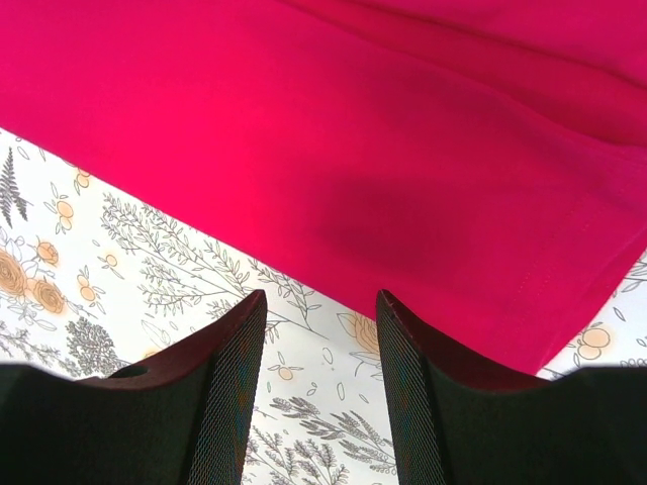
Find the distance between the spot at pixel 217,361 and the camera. 0.084 m
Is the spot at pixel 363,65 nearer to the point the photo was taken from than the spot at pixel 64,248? Yes
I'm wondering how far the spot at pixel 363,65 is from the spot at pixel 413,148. 0.039 m
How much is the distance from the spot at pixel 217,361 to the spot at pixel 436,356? 0.046 m
